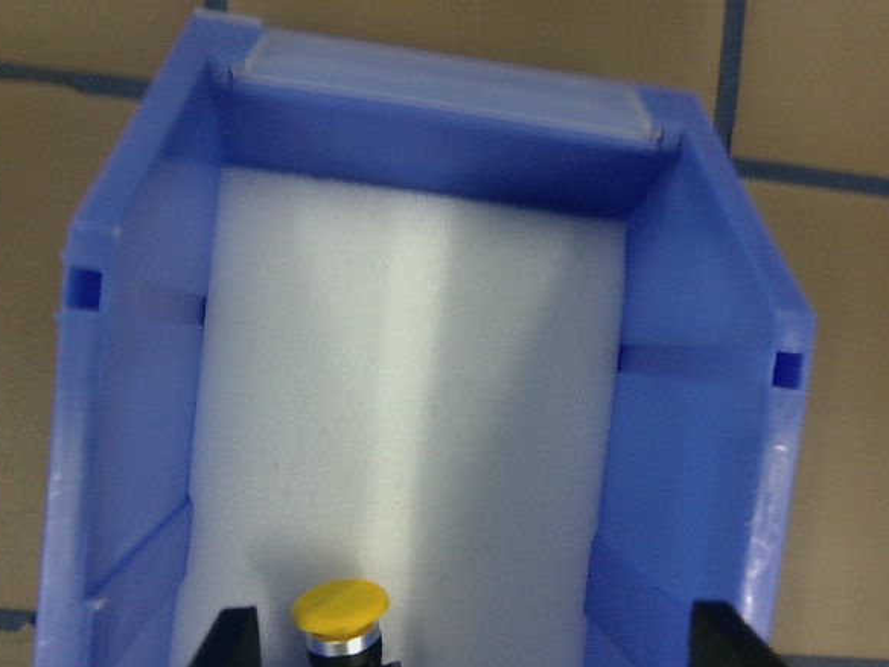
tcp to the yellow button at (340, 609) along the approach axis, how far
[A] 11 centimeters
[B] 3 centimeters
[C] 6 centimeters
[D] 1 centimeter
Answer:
A
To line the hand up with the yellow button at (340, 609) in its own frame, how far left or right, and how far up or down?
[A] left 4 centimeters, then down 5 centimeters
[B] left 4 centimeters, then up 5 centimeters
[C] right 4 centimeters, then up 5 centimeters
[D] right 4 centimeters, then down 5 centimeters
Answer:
A
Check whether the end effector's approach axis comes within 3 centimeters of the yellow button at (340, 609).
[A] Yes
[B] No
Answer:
B
